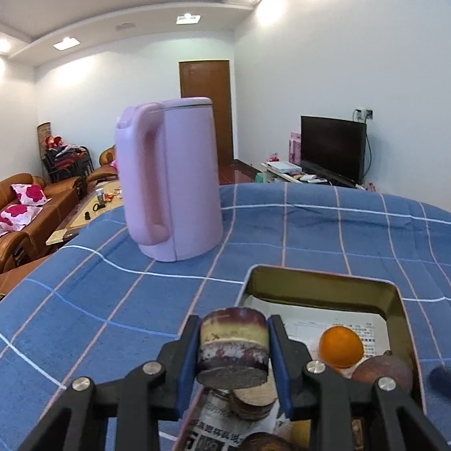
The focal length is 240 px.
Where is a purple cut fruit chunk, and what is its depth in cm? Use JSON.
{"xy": [233, 353], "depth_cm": 9.1}
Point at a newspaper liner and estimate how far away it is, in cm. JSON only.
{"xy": [217, 436], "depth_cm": 13.4}
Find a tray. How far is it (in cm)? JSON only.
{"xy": [323, 277], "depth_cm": 22.0}
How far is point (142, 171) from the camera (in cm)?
21.2
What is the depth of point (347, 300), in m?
0.227
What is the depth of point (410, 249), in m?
0.315
